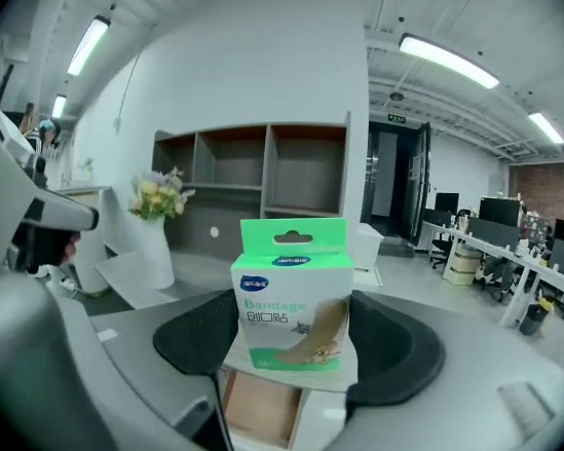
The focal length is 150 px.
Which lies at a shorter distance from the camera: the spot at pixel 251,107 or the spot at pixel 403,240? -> The spot at pixel 251,107 is closer.
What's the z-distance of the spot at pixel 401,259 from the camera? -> Depth: 2.443 m.
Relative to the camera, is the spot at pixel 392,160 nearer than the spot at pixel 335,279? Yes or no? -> no
